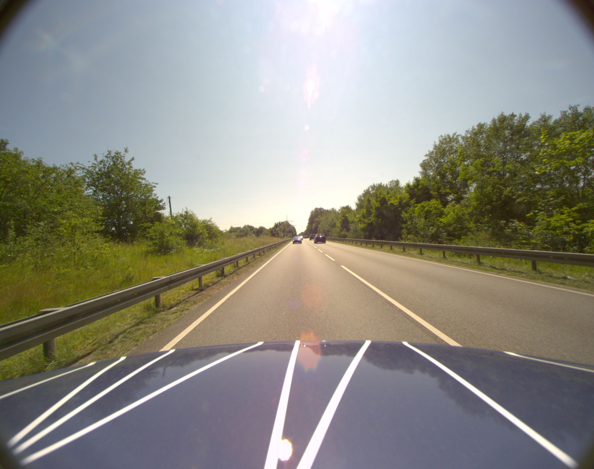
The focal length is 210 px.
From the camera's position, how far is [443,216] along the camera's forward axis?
19.7 metres

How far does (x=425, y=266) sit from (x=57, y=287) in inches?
500

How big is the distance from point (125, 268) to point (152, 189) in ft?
53.2

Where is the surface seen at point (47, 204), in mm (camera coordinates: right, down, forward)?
(-10912, -1396, 9094)

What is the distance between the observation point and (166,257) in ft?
38.1

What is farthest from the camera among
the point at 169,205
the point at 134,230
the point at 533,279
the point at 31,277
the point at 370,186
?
the point at 370,186

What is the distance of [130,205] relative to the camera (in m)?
17.4

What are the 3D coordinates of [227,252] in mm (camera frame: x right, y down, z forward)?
(-4878, 1121, 14478)

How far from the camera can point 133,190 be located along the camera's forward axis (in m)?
17.2

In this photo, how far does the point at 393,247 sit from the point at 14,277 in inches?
733

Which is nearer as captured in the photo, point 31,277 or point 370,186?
point 31,277

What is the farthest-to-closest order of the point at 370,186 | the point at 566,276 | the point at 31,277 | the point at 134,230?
the point at 370,186 → the point at 134,230 → the point at 566,276 → the point at 31,277

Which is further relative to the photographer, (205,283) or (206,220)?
(206,220)

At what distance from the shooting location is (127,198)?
17352 mm

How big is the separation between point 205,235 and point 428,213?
18.5 m

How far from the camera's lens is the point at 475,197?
1610 cm

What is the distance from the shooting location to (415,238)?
2041 centimetres

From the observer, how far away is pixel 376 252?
1630 cm

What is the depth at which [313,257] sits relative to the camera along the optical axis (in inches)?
584

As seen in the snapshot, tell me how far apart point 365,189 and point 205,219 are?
42.6m

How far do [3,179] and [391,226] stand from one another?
27.5 meters

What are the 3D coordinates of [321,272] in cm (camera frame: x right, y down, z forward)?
(101, 153, 903)
